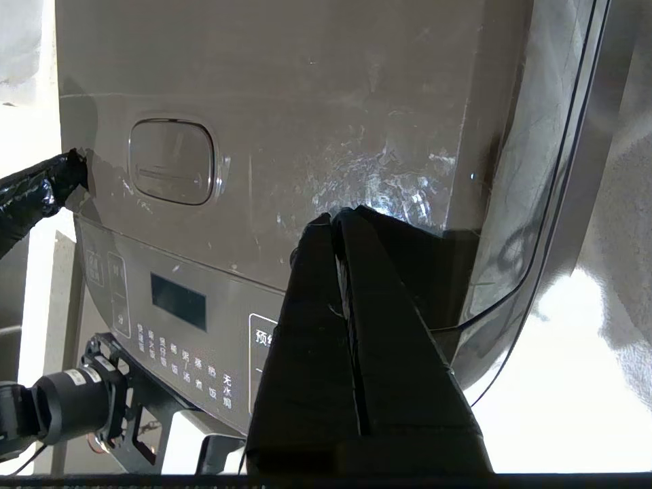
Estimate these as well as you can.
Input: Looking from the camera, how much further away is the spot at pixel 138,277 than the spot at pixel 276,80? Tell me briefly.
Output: Something like 7.6 cm.
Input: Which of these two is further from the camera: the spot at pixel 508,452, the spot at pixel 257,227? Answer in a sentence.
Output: The spot at pixel 508,452 is the more distant one.
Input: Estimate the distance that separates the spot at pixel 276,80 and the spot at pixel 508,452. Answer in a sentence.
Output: It's about 27.1 cm.
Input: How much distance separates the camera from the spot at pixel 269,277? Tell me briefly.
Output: 16.3 cm or so.
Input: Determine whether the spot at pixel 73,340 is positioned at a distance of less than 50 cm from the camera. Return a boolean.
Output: False
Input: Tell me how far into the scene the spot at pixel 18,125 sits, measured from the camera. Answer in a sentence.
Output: I'd say 77.2 cm.
